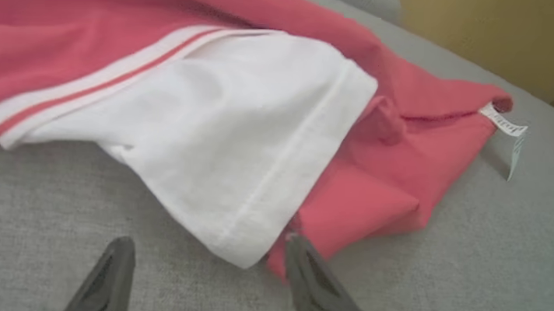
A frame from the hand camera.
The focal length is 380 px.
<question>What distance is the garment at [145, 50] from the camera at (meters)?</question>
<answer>0.160 m</answer>
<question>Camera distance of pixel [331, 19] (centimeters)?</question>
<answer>21.0 cm</answer>
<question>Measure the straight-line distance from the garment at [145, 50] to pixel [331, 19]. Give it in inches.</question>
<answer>3.9 in</answer>
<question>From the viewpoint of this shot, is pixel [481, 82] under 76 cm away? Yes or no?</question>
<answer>yes</answer>
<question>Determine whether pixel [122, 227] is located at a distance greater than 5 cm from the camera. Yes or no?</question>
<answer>yes</answer>
